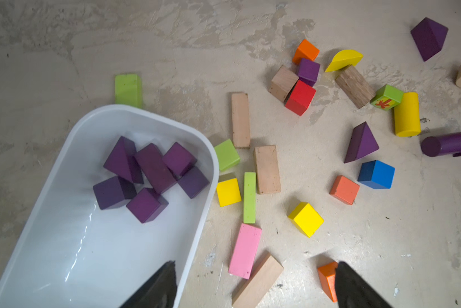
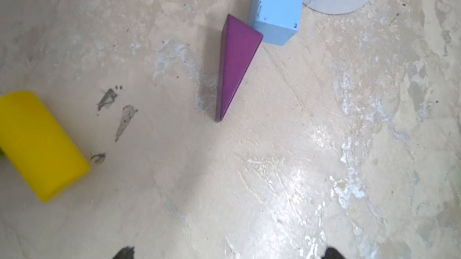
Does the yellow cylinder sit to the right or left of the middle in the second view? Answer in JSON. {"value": "left"}
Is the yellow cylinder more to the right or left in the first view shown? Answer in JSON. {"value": "right"}
